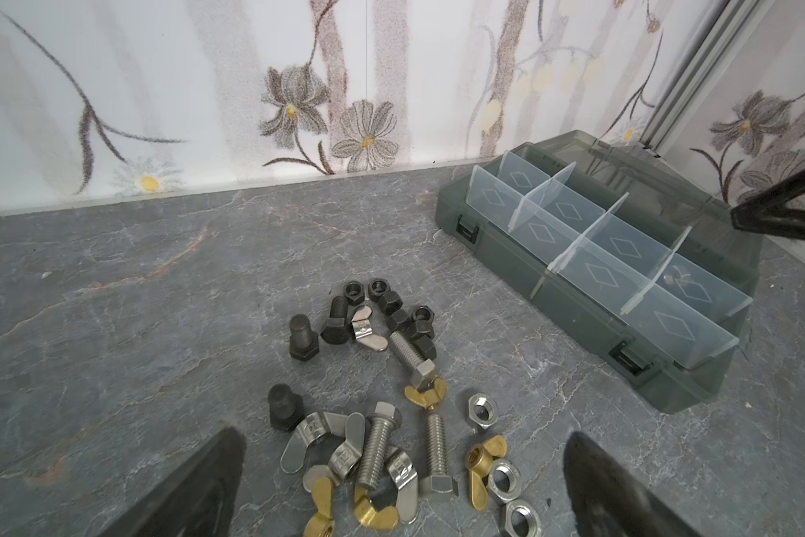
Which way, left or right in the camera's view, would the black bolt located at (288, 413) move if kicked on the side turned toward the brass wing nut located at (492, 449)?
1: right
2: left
2

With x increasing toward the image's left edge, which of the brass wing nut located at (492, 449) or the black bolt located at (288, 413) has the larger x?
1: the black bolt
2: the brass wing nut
1

